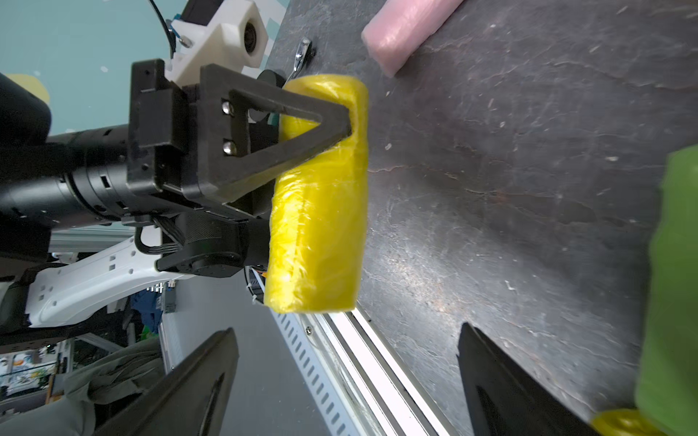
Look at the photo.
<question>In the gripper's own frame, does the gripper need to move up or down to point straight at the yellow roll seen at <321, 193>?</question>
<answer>Up</answer>
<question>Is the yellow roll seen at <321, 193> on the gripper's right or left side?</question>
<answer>Left</answer>
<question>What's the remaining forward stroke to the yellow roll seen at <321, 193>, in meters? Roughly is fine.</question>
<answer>0.06 meters</answer>
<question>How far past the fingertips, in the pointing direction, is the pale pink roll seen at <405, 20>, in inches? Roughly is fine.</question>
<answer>9 inches</answer>
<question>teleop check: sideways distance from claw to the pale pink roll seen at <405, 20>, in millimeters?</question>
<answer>Right 56 millimeters</answer>
